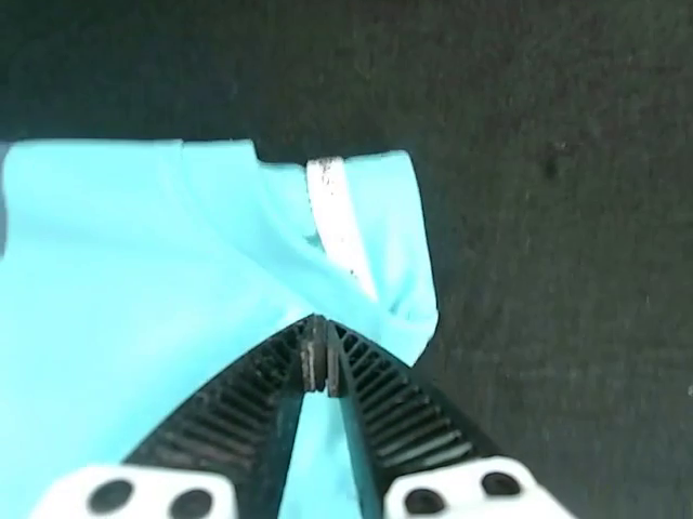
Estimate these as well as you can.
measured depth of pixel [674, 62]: 14.8 centimeters
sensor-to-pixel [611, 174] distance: 15.7 centimeters
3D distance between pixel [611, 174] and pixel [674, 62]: 3.7 centimeters
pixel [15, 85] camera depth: 15.2 centimeters
